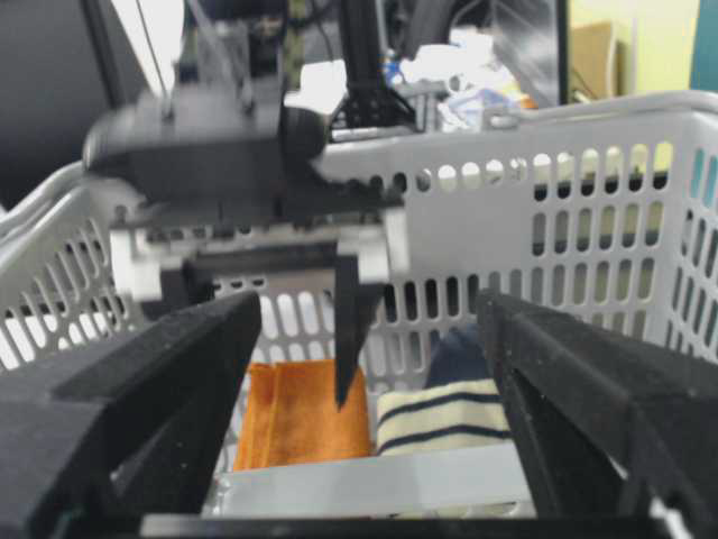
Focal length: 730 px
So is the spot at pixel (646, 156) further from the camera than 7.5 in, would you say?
yes
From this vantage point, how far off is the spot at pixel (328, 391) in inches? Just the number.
16
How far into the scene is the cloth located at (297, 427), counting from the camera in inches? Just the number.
15
